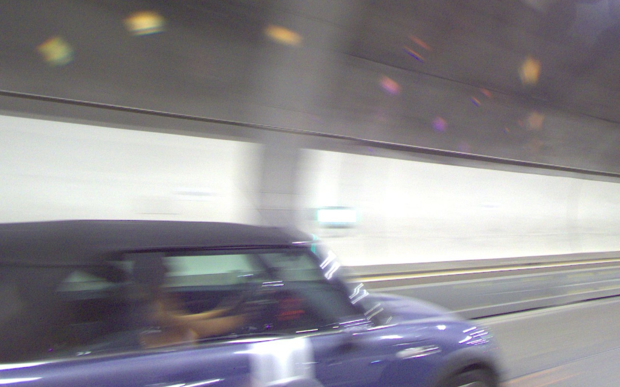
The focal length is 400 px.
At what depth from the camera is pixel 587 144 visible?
1492cm

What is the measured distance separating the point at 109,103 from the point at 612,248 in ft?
64.7

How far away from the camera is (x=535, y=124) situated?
1328cm

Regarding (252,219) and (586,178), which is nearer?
(252,219)

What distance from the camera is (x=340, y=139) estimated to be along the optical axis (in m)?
10.7

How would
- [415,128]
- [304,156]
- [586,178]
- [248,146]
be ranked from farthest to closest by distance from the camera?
[586,178] > [415,128] > [304,156] > [248,146]

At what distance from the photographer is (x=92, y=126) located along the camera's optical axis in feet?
27.3

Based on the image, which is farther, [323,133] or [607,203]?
[607,203]

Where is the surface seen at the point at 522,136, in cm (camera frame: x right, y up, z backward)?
(727, 188, -1341)

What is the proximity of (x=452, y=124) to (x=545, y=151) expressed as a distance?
5.00m

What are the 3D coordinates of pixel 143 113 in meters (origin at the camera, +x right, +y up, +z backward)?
(-3.35, 1.55, -8.60)

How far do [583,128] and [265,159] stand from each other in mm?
12057

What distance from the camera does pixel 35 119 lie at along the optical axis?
312 inches

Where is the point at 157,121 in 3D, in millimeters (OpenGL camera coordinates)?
(-3139, 1430, -8720)

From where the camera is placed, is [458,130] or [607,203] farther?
[607,203]

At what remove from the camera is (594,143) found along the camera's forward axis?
15.0m

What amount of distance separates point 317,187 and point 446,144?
449 centimetres

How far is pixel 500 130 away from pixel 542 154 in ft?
8.93

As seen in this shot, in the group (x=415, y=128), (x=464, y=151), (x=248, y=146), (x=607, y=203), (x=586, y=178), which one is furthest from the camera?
(x=607, y=203)

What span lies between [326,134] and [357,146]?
1023 millimetres

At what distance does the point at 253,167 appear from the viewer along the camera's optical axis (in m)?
9.89

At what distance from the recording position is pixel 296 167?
34.0 feet

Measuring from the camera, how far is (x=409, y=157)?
11790mm
